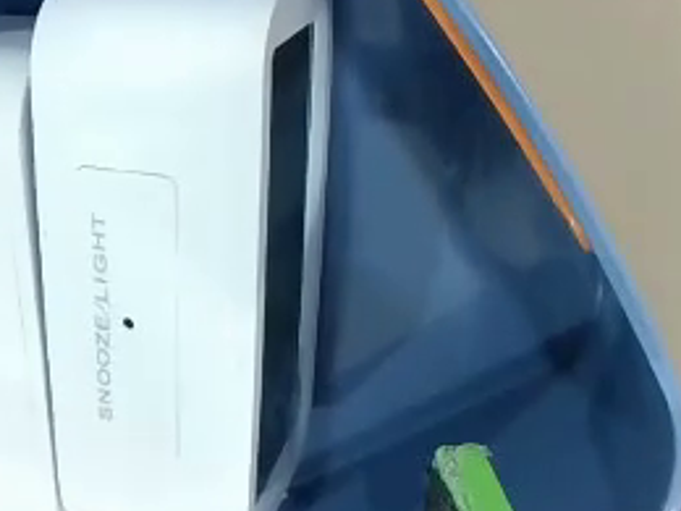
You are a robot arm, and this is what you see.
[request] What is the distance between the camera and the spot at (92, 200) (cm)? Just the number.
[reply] 18.2
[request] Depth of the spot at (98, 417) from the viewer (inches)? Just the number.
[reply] 7.9
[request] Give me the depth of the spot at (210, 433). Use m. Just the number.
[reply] 0.198
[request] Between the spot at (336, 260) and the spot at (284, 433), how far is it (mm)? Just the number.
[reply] 51
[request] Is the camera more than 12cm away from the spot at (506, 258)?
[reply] Yes
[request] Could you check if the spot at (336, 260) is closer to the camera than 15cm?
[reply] No
